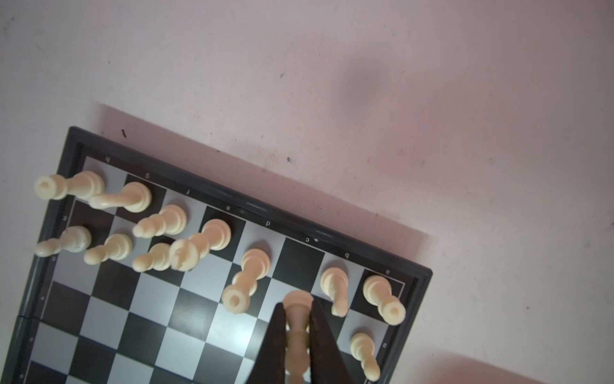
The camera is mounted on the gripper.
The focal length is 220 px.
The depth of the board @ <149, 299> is 0.144 m.
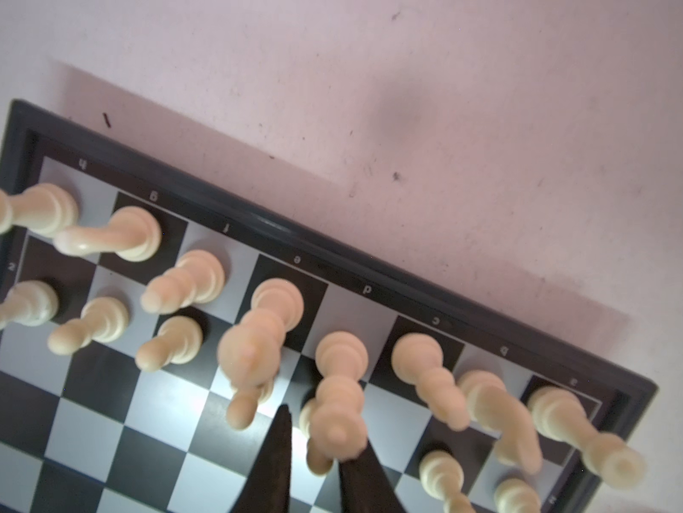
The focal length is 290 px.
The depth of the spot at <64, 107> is 0.108 m.
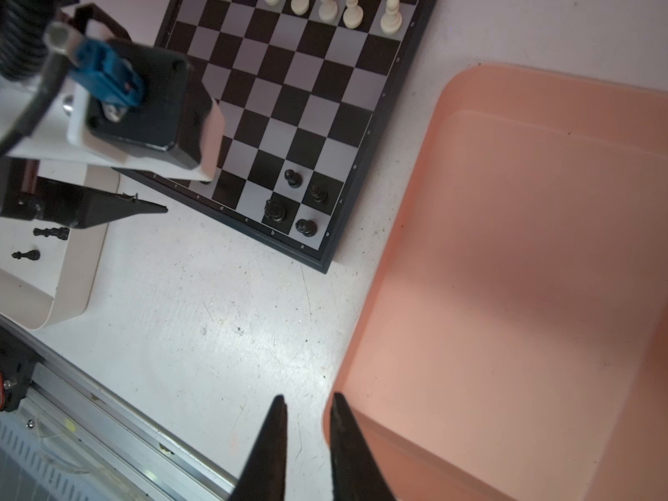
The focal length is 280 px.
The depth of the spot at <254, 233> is 0.236 m.
